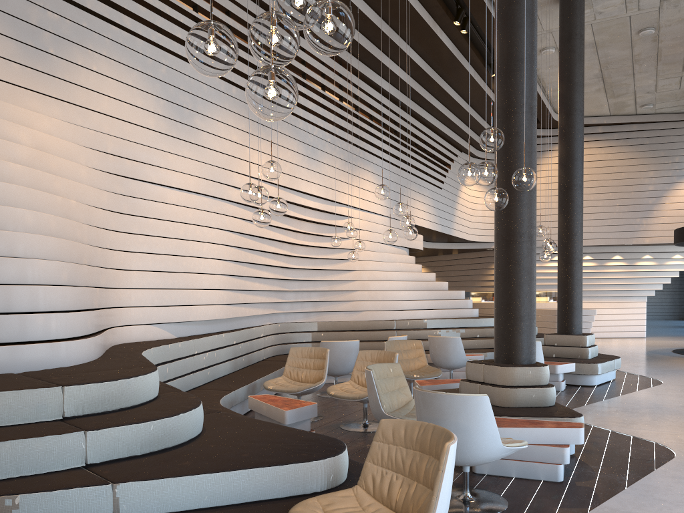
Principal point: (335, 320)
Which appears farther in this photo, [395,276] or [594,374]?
[395,276]

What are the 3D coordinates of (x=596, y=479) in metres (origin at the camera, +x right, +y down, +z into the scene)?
(1.90, 1.16, 4.30)

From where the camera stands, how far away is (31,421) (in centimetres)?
289

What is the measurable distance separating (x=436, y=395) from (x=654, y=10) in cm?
949

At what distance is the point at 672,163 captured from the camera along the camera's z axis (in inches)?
626

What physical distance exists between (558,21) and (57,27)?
8.37m

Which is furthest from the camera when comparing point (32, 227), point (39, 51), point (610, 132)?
point (610, 132)

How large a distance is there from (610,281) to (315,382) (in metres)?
13.9

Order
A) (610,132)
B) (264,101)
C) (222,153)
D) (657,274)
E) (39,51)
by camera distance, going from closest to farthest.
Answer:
(264,101)
(39,51)
(222,153)
(610,132)
(657,274)

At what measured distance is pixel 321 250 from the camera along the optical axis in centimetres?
981

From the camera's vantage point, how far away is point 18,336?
3.61m

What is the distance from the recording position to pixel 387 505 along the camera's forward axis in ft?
8.93

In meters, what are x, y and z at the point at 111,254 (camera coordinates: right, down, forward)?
(-2.07, -0.61, 5.46)

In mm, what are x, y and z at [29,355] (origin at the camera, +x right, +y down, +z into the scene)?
(-1843, 214, 3553)

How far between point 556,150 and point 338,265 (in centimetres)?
974

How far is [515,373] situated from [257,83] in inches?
158

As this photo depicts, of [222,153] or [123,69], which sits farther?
[222,153]

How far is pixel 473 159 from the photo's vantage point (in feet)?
54.6

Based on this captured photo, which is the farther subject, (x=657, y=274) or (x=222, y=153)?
(x=657, y=274)

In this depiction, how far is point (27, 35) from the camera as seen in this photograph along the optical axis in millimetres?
4797

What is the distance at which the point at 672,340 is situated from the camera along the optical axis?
16.8 meters

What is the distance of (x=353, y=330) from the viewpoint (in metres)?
10.4

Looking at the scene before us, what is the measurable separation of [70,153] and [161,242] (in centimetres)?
132
